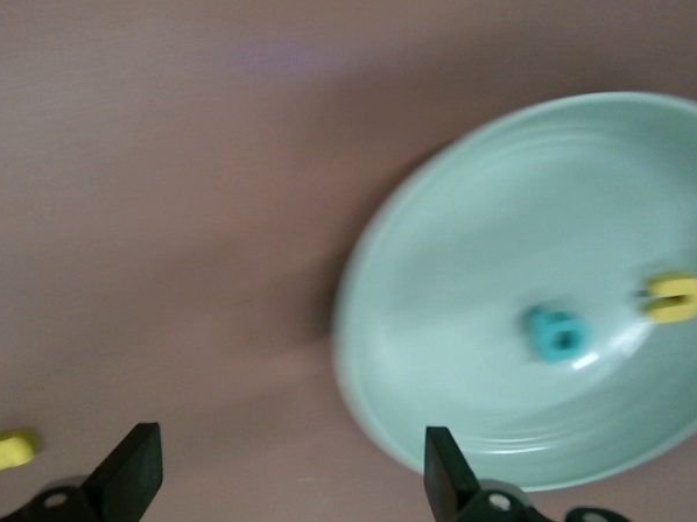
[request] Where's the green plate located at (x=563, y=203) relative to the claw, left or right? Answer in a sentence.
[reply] It's right for the green plate.
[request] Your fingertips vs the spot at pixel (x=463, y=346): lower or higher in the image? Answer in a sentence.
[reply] In the image, the fingertips appear lower than the spot at pixel (x=463, y=346).
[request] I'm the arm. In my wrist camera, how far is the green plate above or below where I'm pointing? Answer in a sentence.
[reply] That's 3.4 in up, gripper frame.
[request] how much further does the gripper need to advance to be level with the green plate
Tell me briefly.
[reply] About 1.8 in, forward only.
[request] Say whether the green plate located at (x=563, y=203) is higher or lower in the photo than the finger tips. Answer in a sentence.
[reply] In the photo, the green plate located at (x=563, y=203) appears higher than the finger tips.
